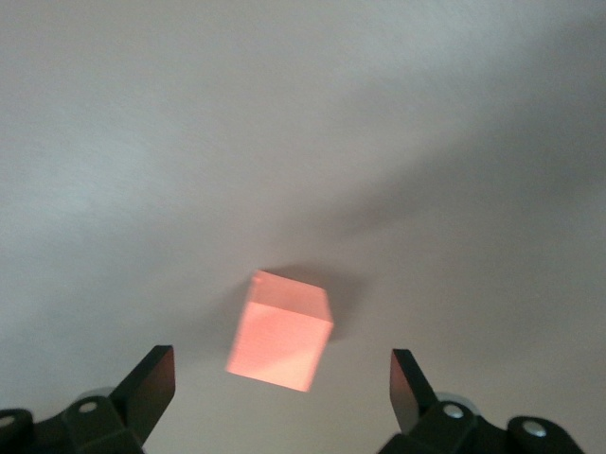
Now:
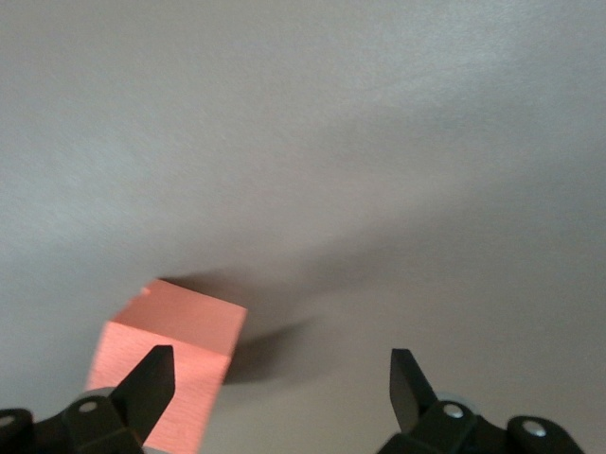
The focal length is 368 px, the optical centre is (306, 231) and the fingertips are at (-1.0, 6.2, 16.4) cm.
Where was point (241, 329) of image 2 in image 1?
[328, 302]
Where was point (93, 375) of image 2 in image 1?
[237, 338]
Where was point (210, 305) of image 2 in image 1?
[302, 288]
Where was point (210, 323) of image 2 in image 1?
[307, 300]
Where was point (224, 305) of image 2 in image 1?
[311, 286]
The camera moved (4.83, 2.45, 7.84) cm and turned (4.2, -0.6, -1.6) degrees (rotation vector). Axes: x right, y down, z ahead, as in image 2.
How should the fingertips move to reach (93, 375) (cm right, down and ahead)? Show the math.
In image 1: (237, 338)
Lens distortion: small
With the camera's turn undone = (237, 338) rotated by (-4.2, 0.6, 1.6) degrees = (236, 366)
Shift in x = 236 - 93 = 143 px
Pixels from centre = 236 - 306 = -70 px
Depth = (focal length × move right - pixels from centre × move ahead) / shift = (368 × 4.83 - (-70) × 7.84) / 143 = (1777.44 - (-548.8)) / 143 = 2326.24 / 143 = 16.3 cm
Right of the camera = (x - centre x) × depth / focal length = (93 - 306) × 16.3 / 368 = -9.4 cm
Down from the camera = (y - centre y) × depth / focal length = (375 - 231) × 16.3 / 368 = 6.4 cm
From the fingertips = (right, down, depth) - fingertips = (-9.4, 6.4, 16.3) - (-1.0, 6.2, 16.4) = (-8.4, 0.2, -0.1) cm
Would the fingertips close on that exact spot? no
